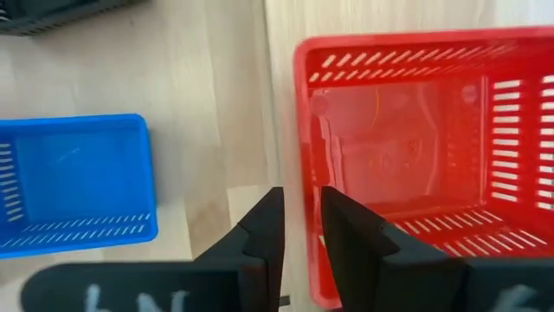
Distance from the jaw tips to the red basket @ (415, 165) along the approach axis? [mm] The red basket @ (415, 165): 135 mm.
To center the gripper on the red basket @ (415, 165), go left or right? Going by the photo, right.
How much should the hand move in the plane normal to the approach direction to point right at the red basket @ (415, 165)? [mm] It's 113 mm right and 38 mm down.
